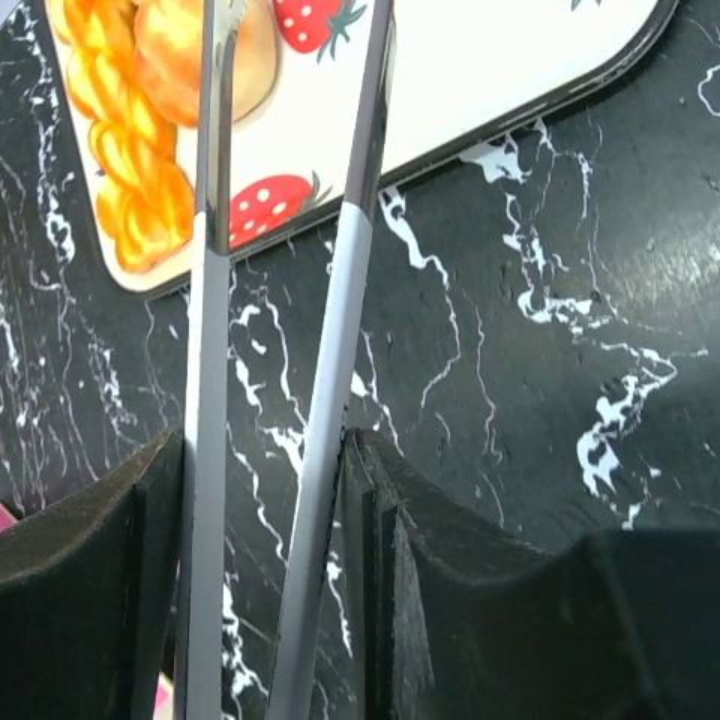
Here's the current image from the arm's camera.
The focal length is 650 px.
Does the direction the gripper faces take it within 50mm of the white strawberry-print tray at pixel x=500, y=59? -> no
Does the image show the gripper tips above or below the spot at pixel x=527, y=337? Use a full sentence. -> In the image, the gripper tips are below the spot at pixel x=527, y=337.
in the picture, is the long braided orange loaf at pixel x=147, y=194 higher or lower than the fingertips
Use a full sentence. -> In the picture, the long braided orange loaf at pixel x=147, y=194 appears higher than the fingertips.
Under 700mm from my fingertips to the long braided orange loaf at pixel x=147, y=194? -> yes
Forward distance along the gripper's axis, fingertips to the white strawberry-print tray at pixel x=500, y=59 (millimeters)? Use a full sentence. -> In the gripper's forward direction, the gap from the tips to the white strawberry-print tray at pixel x=500, y=59 measures 202mm.
